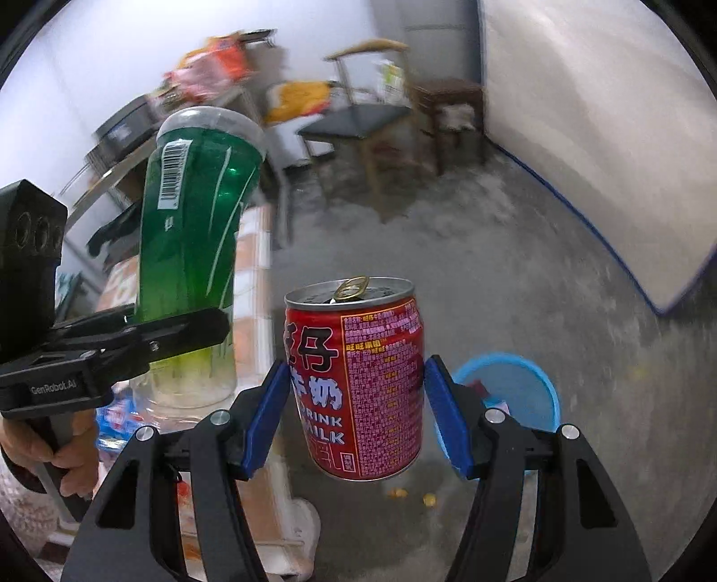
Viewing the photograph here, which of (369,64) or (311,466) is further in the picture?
(369,64)

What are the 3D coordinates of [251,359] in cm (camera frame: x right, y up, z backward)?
(-12.9, -8.0, -31.9)

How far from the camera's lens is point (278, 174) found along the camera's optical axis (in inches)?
57.30

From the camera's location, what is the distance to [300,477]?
618 millimetres

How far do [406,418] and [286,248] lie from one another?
1.155 meters

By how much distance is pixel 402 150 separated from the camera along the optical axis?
128.3 cm

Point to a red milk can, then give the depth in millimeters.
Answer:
[359, 376], 102 millimeters

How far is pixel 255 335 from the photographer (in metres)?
0.341

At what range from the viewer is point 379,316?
0.106 meters

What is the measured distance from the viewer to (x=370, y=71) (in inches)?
61.09

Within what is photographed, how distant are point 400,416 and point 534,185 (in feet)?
4.558

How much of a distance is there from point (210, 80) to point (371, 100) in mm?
1134

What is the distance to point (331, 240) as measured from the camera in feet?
3.720

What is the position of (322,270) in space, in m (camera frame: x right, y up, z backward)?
(-0.123, 0.095, -1.044)

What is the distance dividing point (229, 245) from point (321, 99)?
1838 mm

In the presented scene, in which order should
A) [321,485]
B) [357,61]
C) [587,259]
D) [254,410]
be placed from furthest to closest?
[357,61], [587,259], [321,485], [254,410]

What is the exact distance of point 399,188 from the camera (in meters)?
1.235

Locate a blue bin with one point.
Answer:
[516,390]

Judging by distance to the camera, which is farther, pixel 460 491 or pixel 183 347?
pixel 460 491
